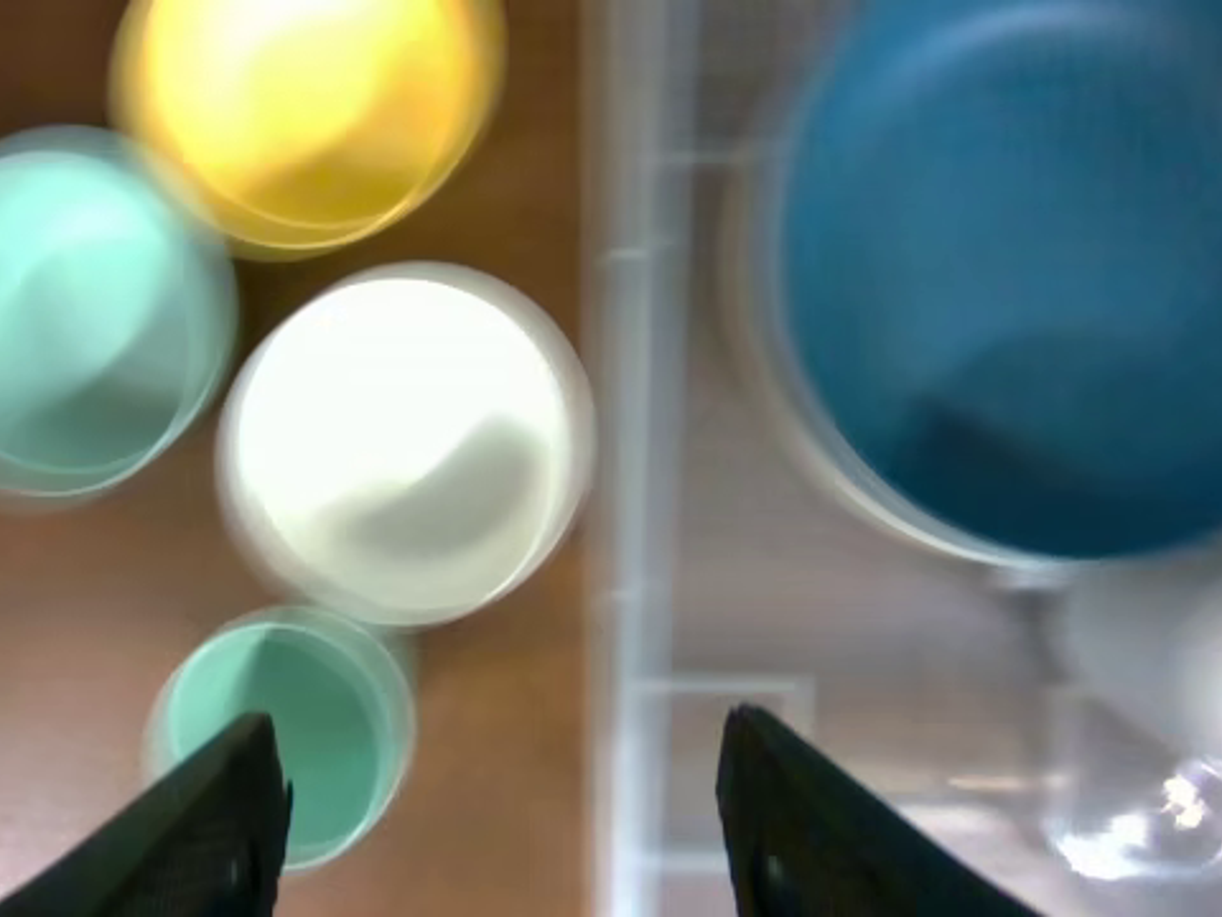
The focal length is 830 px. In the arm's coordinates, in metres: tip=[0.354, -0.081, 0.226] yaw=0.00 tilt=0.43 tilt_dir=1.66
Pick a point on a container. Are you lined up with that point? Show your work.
Container: pixel (403, 447)
Going straight down, the gripper lands at: (532, 536)
Gap right in the image ≈ -0.051 m
Gap up in the image ≈ 0.032 m
Image right, in the arm's axes = (cos(yaw), sin(yaw)) = (cos(0.00), sin(0.00)) = (1.000, 0.000)
Image up, in the arm's axes = (-sin(yaw), cos(yaw)) = (0.000, 1.000)
Move = gap right × image right + gap up × image up = -0.051 × (1.000, 0.000) + 0.032 × (0.000, 1.000) = (-0.051, 0.032) m
New position = tip + move = (0.354, -0.081) + (-0.051, 0.032) = (0.303, -0.049) m
Length of the move = √((-0.051)² + 0.032²) = 0.060 m
Lined up (within 0.02 m)? 0.060 ≥ 0.02, so no
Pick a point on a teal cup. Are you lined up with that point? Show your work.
Teal cup: pixel (54, 304)
Going straight down, the gripper lands at: (532, 536)
Gap right in the image ≈ -0.192 m
Gap up in the image ≈ 0.089 m
Image right, in the arm's axes = (cos(yaw), sin(yaw)) = (cos(0.00), sin(0.00)) = (1.000, 0.000)
Image up, in the arm's axes = (-sin(yaw), cos(yaw)) = (0.000, 1.000)
Move = gap right × image right + gap up × image up = -0.192 × (1.000, 0.000) + 0.089 × (0.000, 1.000) = (-0.192, 0.089) m
New position = tip + move = (0.354, -0.081) + (-0.192, 0.089) = (0.162, 0.008) m
Length of the move = √((-0.192)² + 0.089²) = 0.212 m
Lined up (within 0.02 m)? 0.212 ≥ 0.02, so no
